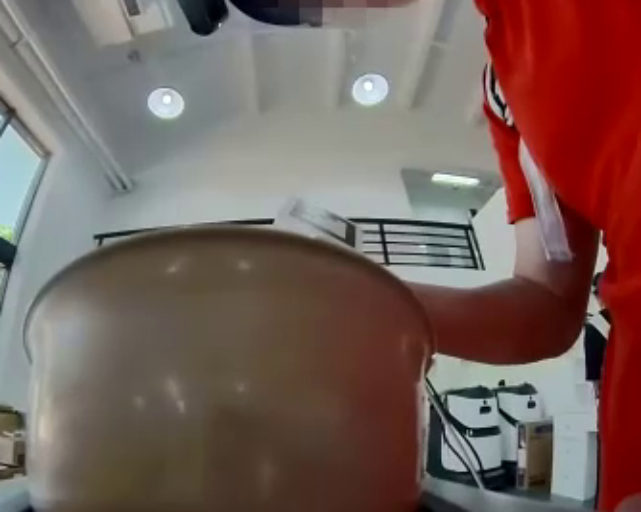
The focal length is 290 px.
Of the spot at pixel x=367, y=200 and the spot at pixel x=490, y=449, the shallower in depth is the spot at pixel x=490, y=449.
In terms of distance to the camera, between the spot at pixel x=187, y=208 and the spot at pixel x=12, y=246 the larger belongs to the spot at pixel x=187, y=208.
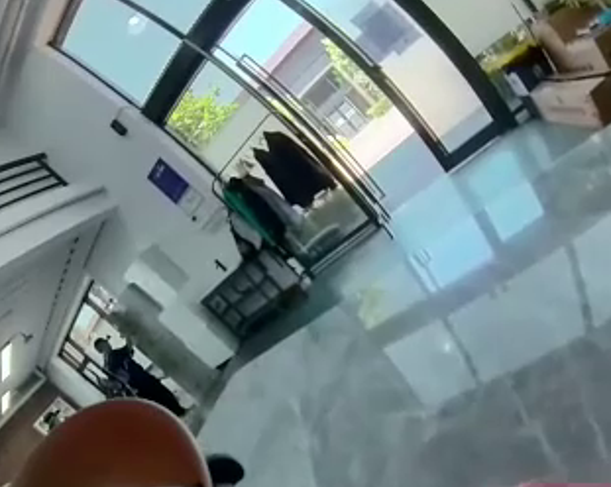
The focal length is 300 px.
Of the spot at pixel x=246, y=432 and the spot at pixel x=307, y=156, the shallower in depth is the spot at pixel x=246, y=432.
